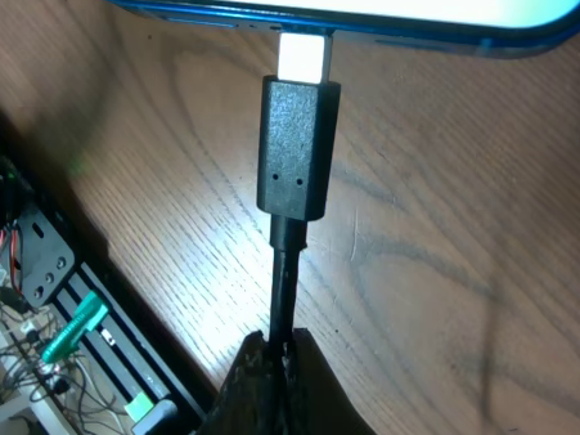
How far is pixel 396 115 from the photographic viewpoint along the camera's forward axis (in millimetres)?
272

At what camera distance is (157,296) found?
0.34 metres

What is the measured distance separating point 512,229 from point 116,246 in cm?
29.5

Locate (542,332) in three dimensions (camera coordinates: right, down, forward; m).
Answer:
(0.150, 0.069, 0.257)

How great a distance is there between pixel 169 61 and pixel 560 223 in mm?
288

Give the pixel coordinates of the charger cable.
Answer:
(287, 279)

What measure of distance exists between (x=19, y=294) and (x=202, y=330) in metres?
0.17

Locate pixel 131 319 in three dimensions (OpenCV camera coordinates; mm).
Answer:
(-128, 83, 332)

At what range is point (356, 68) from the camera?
0.28 metres

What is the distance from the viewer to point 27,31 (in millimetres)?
357

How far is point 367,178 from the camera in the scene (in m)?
0.28

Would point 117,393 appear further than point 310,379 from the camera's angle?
Yes

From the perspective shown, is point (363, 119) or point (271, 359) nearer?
point (271, 359)

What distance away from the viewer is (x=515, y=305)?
0.854 ft

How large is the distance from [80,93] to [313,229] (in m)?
0.23

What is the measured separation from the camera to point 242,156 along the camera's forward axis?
1.003 feet

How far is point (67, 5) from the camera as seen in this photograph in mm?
342
